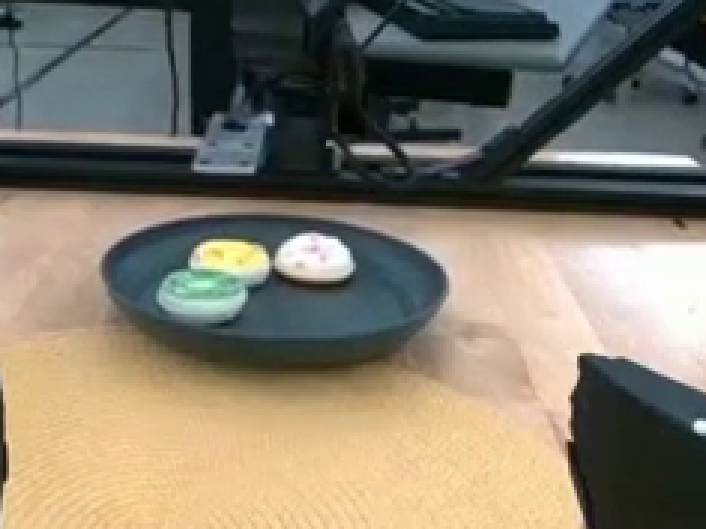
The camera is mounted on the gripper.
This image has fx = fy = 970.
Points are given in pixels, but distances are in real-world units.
Prompt: If I drew a straight line from point (13, 135) to point (67, 348), how long would it be?
Response: Somewhere around 0.386 metres.

Prompt: If I drew a straight line from point (695, 279) to point (516, 94), how long would it be?
Response: Somewhere around 0.465 metres.

Prompt: If I drew a straight line from point (495, 324) to point (82, 219), how long would it be?
Response: Somewhere around 0.309 metres.

Prompt: Estimate the distance between the camera and point (695, 279).
Response: I'd say 0.656 metres.

Prompt: Along the viewing direction, how far away is point (495, 324)?
Response: Somewhere near 0.575 metres.

